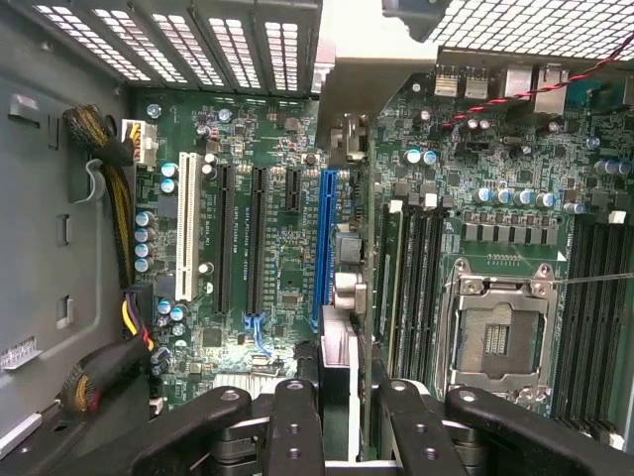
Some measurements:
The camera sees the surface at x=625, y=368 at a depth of 256 mm.
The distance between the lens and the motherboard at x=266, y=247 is 239 mm.
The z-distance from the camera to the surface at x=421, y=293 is 245 mm.
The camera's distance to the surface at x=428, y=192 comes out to 234 mm.
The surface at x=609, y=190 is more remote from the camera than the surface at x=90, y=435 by 82 mm.
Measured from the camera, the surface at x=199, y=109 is 230 mm away.
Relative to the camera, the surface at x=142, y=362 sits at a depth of 221 mm.
